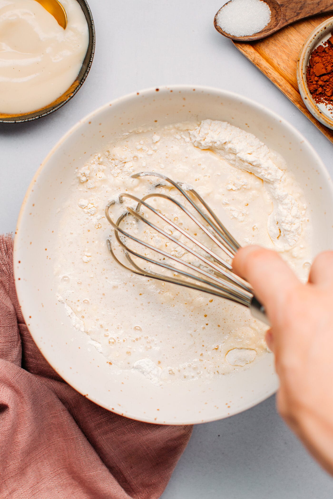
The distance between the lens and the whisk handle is 0.25 m.
